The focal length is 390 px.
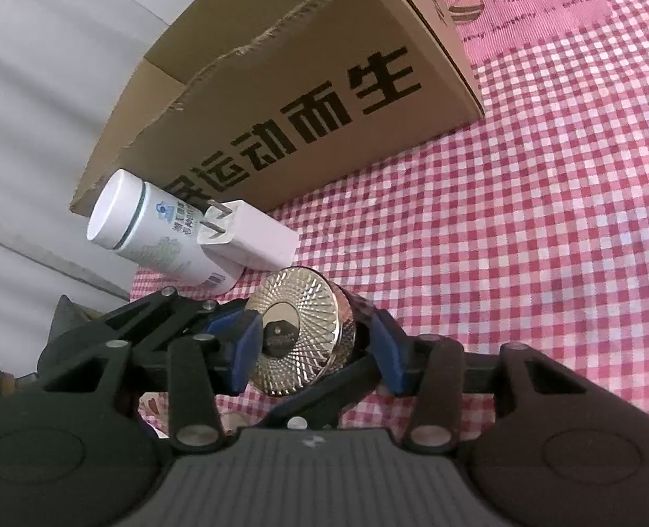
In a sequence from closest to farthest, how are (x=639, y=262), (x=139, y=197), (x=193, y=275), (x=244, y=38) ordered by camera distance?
(x=639, y=262)
(x=139, y=197)
(x=193, y=275)
(x=244, y=38)

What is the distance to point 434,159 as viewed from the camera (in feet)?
0.685

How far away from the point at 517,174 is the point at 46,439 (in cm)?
20.0

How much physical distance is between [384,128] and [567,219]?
0.355 ft

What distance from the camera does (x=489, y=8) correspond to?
0.719 ft

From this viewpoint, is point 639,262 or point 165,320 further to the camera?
point 165,320

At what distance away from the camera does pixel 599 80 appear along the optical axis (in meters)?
0.152

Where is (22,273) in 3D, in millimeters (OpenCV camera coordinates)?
(-887, 51, 916)

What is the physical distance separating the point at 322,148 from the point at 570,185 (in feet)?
0.450

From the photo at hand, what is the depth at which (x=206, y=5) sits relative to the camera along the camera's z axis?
0.331 metres

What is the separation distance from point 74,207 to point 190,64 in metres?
0.225

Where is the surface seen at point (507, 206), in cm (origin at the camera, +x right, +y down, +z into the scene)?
(8.6, -2.6, 17.1)

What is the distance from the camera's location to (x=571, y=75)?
0.165 meters

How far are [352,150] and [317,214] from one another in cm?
5.1

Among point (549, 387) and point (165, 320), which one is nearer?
point (549, 387)

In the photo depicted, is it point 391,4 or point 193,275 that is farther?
point 193,275

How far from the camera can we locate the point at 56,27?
3.153ft

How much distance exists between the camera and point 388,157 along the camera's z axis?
0.230 m

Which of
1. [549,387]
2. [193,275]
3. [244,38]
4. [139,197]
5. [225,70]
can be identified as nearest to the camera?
[549,387]

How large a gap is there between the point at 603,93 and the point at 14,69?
4.783 feet

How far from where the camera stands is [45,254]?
3.205 ft

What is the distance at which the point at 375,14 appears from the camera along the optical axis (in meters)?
0.137

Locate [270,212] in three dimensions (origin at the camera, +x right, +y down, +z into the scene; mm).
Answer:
(-40, -37, 290)
